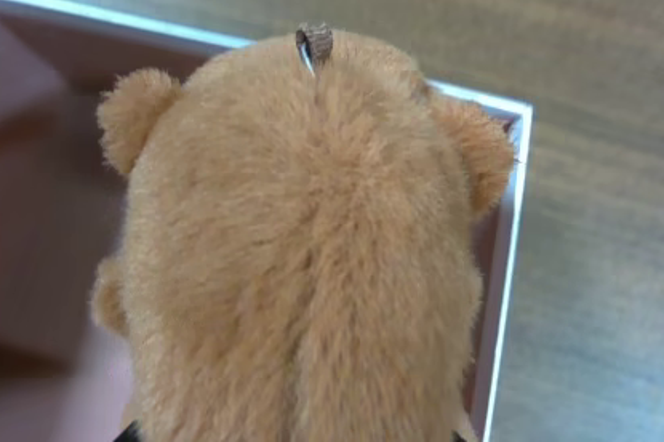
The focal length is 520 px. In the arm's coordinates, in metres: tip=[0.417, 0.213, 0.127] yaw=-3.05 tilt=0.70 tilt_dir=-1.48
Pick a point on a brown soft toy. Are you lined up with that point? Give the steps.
Brown soft toy: at (285, 297)
Going straight down, the gripper lands at: (302, 342)
Gap right in the picture: about -0.002 m
Gap up in the picture: about 0.008 m
Picture right, in the arm's axes = (cos(yaw), sin(yaw)) = (cos(-3.05), sin(-3.05)) = (-0.996, -0.091)
Picture up, in the arm's axes = (-sin(yaw), cos(yaw)) = (0.091, -0.996)
Move = gap right * picture right + gap up * picture up = -0.002 * (-0.996, -0.091) + 0.008 * (0.091, -0.996) = (0.003, -0.008) m
New position = tip + move = (0.417, 0.213) + (0.003, -0.008) = (0.420, 0.205) m
Distance to move = sqrt(0.003^2 + (-0.008)^2) = 0.009 m
Lined up (within 0.02 m)? 0.009 < 0.02, so yes
